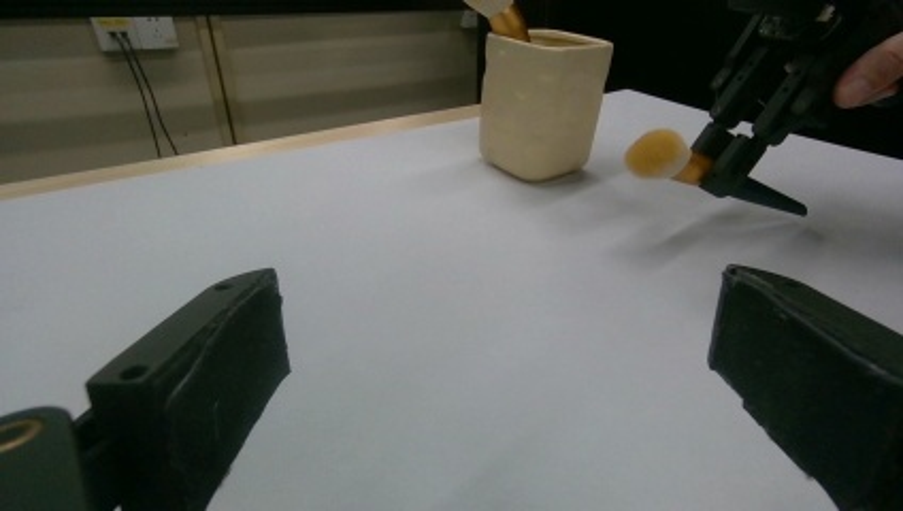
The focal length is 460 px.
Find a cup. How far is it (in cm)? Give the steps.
Pixel: (544, 101)
Endpoints: (482, 85), (598, 110)
Size in the image = √((598 - 482)² + (110 - 85)²) = 119 px
Physical size ≈ 9.9 cm
Depth = focal length × physical size / size in the image = 460 × 9.9 / 119 = 38.3 cm
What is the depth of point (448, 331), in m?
0.237
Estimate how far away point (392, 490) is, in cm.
16.6
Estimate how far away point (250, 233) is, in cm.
30.6
